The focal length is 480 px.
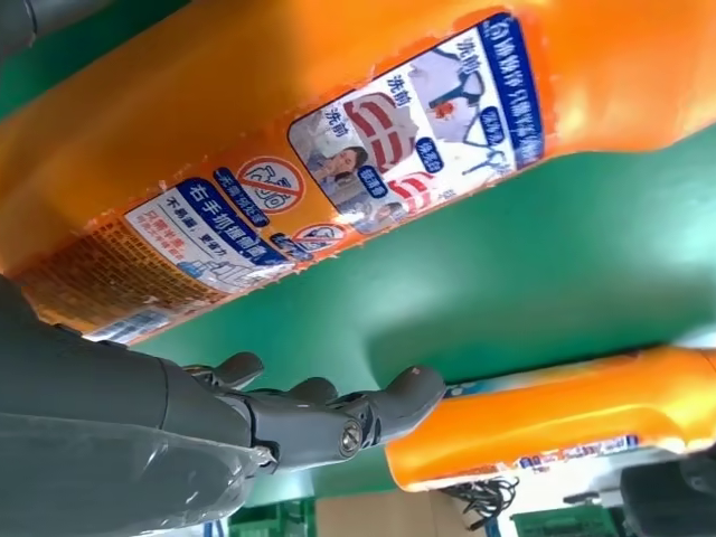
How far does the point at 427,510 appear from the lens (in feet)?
2.325

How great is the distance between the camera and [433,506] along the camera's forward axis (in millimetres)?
710

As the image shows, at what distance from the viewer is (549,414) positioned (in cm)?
34.9

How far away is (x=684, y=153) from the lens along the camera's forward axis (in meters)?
0.211

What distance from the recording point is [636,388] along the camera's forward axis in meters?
0.343

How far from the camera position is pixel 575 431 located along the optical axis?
0.347 meters

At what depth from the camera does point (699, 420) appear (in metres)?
0.340

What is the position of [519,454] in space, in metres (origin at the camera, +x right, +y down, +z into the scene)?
(0.116, 0.135, 0.357)

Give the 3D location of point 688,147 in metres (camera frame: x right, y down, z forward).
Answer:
(0.134, -0.049, 0.208)

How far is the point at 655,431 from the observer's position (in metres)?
0.345

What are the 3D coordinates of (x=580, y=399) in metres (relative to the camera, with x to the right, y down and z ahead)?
(0.154, 0.092, 0.349)

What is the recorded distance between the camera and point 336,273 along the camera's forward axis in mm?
262
